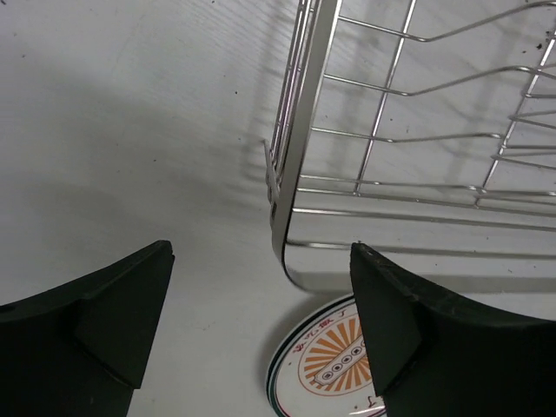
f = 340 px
Check which of the sunburst plate at pixel (334, 366) and the surface at (149, 267) is farther from the camera. Answer in JSON.
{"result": "sunburst plate at pixel (334, 366)"}

Which one is closer to the lens, the surface at (156, 45) or the surface at (260, 167), in this image? Answer in JSON.
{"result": "surface at (156, 45)"}

I want to know how far the surface at (323, 202) is from the camera. [cm] Answer in JSON.
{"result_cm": 26}

What distance is there between the surface at (260, 167) and the sunburst plate at pixel (334, 366)? [cm] Answer in JSON.
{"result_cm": 23}

At what distance from the camera does the surface at (387, 59) appear? [cm] Answer in JSON.
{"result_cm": 22}

What depth would a depth sensor at the camera report for the surface at (413, 180)? [cm] Answer in JSON.
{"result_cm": 27}

Report the depth value at the surface at (454, 129). [cm] Answer in JSON.
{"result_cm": 26}

Measure how far the surface at (323, 202) and the surface at (413, 180) are from each other. [cm] Answer in JSON.
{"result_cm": 8}

